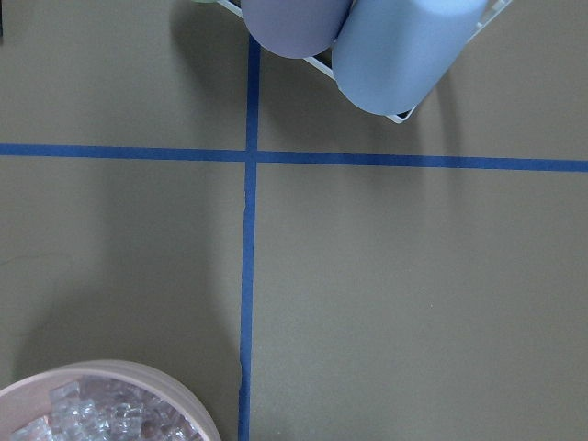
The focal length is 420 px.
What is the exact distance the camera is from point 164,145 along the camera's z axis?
37.1 cm

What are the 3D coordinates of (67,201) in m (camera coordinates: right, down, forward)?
(-0.199, -0.015, 0.371)

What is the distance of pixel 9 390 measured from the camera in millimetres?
281

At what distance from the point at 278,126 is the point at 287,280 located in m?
0.136

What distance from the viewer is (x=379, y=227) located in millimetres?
377

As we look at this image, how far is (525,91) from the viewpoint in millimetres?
375

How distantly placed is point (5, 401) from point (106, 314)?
0.098 m

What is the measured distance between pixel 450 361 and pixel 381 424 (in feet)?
0.275

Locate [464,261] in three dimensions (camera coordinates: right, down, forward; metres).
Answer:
(0.151, 0.038, 0.379)

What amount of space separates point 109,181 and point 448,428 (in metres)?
0.374

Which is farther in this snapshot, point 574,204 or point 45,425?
point 574,204

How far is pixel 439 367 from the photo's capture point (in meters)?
0.382

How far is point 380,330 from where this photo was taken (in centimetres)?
38.0

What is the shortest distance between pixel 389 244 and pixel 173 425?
23.8cm

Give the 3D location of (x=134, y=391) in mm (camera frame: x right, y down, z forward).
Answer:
(-130, 140, 345)

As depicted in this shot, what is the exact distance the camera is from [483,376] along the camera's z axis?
0.383m

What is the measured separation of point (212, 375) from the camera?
37.8cm

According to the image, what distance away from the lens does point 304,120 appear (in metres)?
0.372

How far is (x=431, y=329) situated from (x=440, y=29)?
10.17 inches
